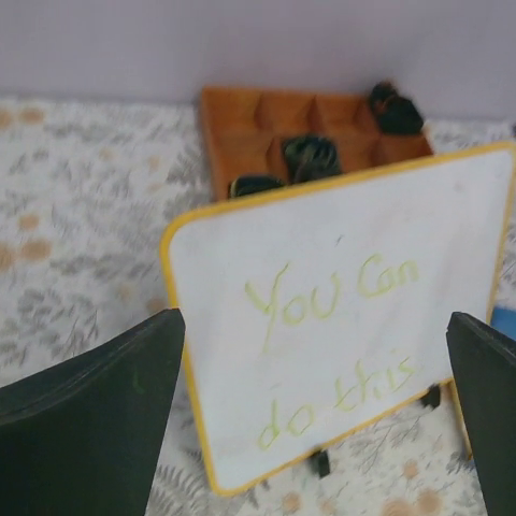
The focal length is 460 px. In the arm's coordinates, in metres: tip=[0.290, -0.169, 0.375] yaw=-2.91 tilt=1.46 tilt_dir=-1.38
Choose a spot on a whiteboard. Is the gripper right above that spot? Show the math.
Whiteboard: at (324, 271)
Where the gripper would land: (212, 471)
Gap right in the picture ≈ 0.057 m
Gap up in the picture ≈ 0.131 m
Picture right, in the arm's axes = (cos(yaw), sin(yaw)) = (cos(-2.91), sin(-2.91)) = (-0.973, -0.230)
Picture up, in the arm's axes = (-sin(yaw), cos(yaw)) = (0.230, -0.973)
Move = gap right × picture right + gap up × picture up = 0.057 × (-0.973, -0.230) + 0.131 × (0.230, -0.973) = (-0.025, -0.141) m
Target = tip + move = (0.290, -0.169) + (-0.025, -0.141) = (0.265, -0.310) m
Distance to move = √((-0.025)² + (-0.141)²) = 0.143 m
Lined up (within 0.02 m)? 0.143 ≥ 0.02, so no
